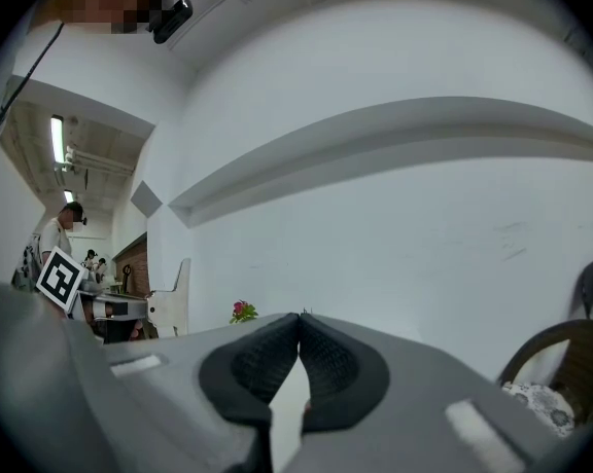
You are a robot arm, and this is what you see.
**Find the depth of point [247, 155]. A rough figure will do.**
22in.

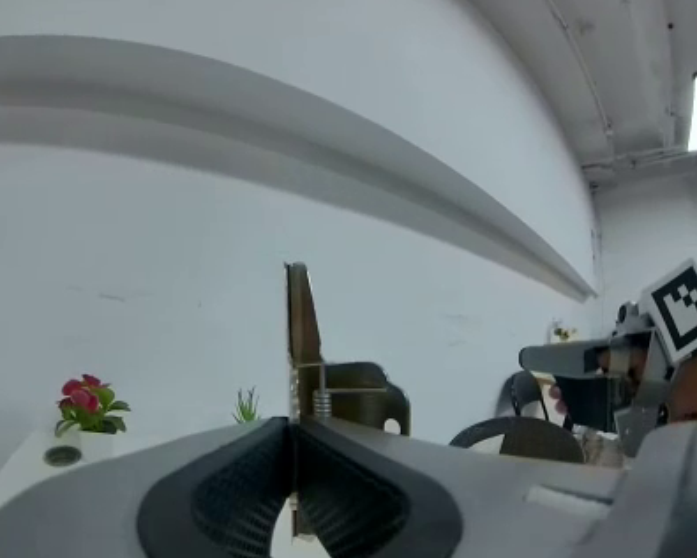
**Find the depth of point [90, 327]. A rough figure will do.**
14in.

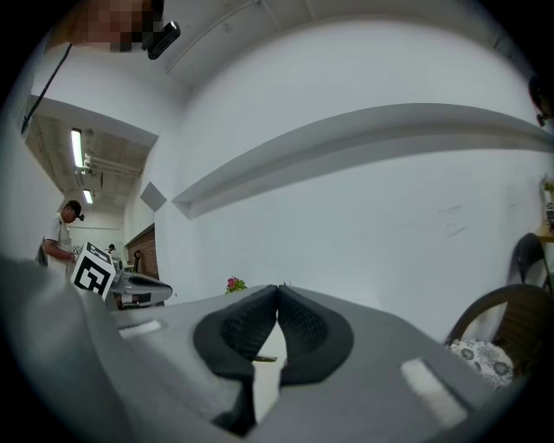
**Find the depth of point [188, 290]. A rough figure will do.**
33in.

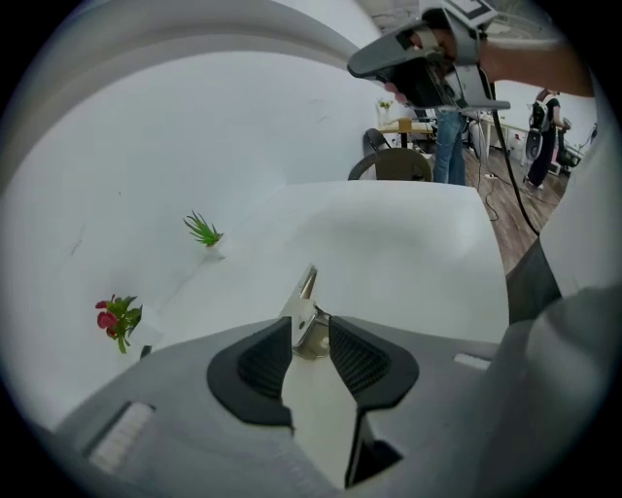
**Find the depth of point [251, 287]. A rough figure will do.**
10in.

